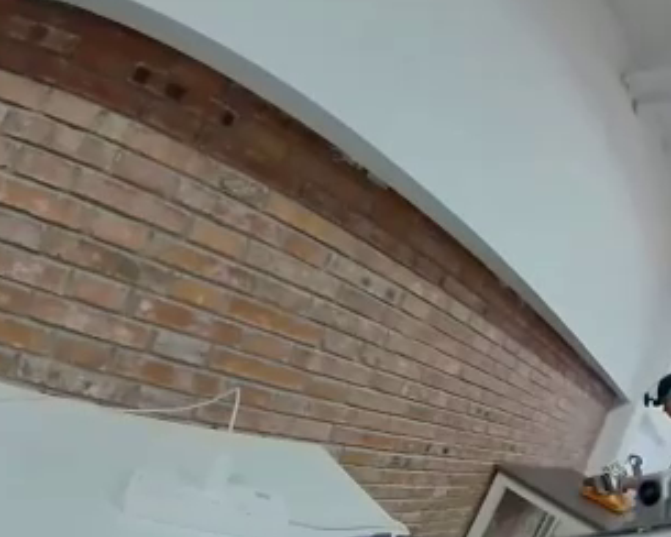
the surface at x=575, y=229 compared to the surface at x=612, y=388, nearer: The surface at x=575, y=229
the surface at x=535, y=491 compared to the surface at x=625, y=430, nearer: The surface at x=535, y=491
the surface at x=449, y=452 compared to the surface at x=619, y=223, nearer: The surface at x=449, y=452
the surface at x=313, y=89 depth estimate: 64 cm
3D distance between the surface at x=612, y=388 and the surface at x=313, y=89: 256 cm
